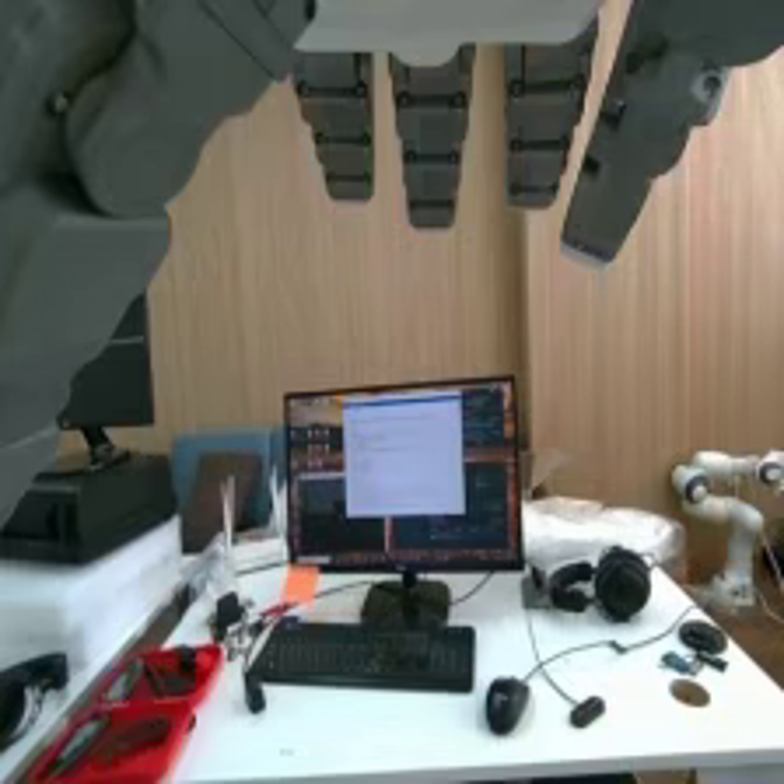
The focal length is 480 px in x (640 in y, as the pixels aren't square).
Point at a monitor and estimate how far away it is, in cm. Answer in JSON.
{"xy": [421, 477], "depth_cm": 107.2}
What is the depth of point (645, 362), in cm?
248.2
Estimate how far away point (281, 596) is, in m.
1.200
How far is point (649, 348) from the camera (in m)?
2.480
